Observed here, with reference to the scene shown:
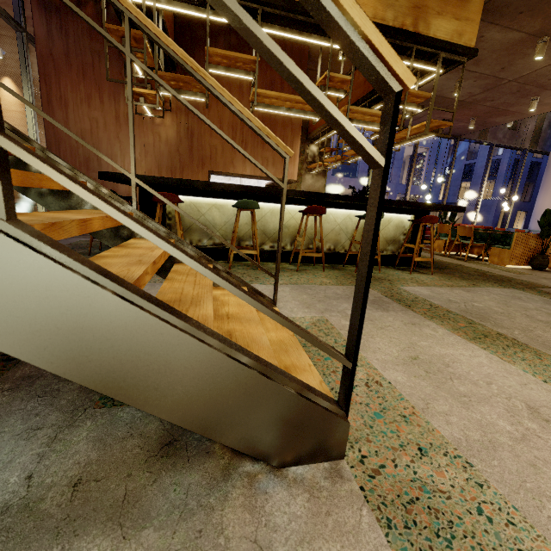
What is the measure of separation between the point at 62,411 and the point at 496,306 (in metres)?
4.03

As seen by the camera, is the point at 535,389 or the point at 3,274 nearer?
the point at 3,274

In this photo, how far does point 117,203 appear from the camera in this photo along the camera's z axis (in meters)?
1.73

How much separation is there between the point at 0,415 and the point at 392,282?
4025 millimetres

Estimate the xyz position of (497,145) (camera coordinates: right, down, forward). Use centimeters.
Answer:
(1056, -617, 1312)

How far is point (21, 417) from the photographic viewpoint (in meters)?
1.12

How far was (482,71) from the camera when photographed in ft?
22.4

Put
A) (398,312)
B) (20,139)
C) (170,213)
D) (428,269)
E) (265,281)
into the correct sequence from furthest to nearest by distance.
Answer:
(428,269), (170,213), (265,281), (398,312), (20,139)

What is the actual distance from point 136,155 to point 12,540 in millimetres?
6837

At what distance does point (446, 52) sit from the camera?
4.51m

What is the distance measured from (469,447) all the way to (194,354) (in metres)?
1.22

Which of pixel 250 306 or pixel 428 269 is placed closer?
pixel 250 306

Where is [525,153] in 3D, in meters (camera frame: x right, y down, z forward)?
(11.89, -5.79, 13.09)

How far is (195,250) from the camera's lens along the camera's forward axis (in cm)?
193

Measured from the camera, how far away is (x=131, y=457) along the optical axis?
3.26 feet

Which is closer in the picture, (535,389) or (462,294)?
(535,389)

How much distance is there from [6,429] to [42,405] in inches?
5.5

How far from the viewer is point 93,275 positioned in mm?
719

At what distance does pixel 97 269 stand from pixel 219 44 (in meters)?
7.28

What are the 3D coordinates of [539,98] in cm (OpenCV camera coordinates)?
(769, -516, 803)

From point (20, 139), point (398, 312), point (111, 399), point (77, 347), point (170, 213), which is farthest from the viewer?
point (170, 213)

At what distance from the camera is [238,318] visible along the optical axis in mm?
1463

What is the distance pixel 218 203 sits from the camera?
14.5 ft
